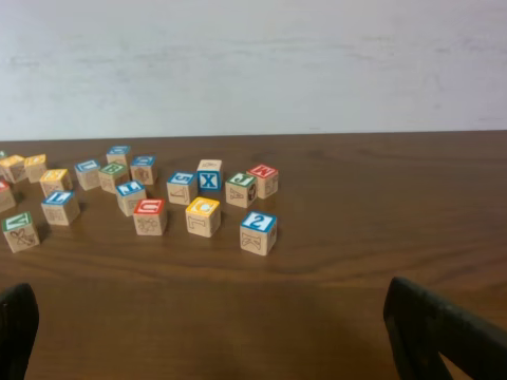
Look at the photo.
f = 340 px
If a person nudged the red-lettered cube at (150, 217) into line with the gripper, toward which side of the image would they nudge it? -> Right
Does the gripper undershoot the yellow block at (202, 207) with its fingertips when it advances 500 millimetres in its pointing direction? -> No
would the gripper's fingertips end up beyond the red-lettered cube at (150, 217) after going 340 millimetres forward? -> Yes
